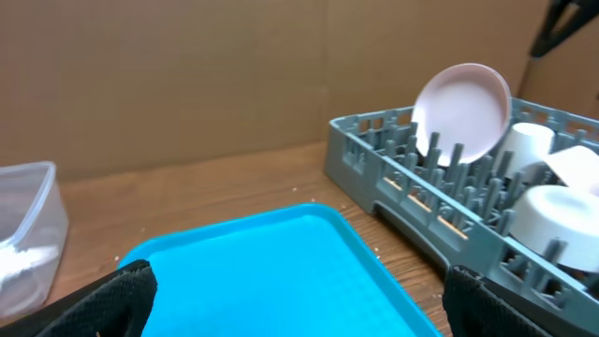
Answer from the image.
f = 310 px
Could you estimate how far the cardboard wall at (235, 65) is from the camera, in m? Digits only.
0.580
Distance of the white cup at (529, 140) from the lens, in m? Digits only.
0.487
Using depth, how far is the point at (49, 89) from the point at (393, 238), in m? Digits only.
0.594
